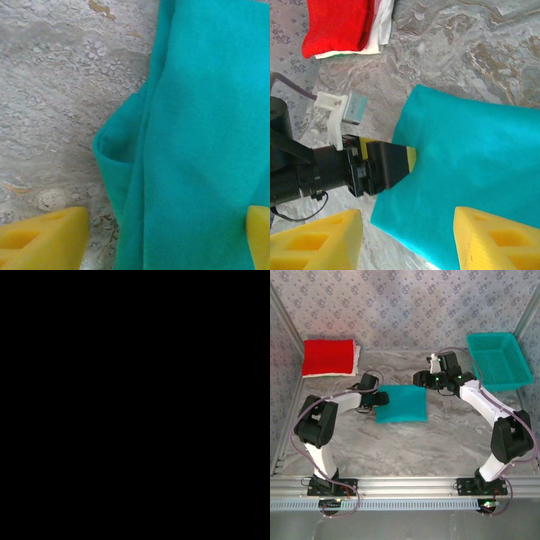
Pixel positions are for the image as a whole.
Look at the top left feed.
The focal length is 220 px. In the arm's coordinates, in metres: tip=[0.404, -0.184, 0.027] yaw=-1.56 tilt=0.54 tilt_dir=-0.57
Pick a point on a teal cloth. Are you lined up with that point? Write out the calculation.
Teal cloth: pixel (234, 124)
Going straight down, the gripper lands at: (166, 218)
Gap right in the picture ≈ 0.021 m
Gap up in the picture ≈ 0.039 m
Picture right, in the arm's axes = (cos(yaw), sin(yaw)) = (cos(-1.56), sin(-1.56)) = (0.011, -1.000)
Picture up, in the arm's axes = (-sin(yaw), cos(yaw)) = (1.000, 0.011)
Move = gap right × picture right + gap up × picture up = 0.021 × (0.011, -1.000) + 0.039 × (1.000, 0.011) = (0.039, -0.021) m
Goal = tip + move = (0.404, -0.184) + (0.039, -0.021) = (0.443, -0.205) m
Length of the move = √(0.039² + (-0.021)²) = 0.044 m
Lined up (within 0.02 m)? 0.044 ≥ 0.02, so no
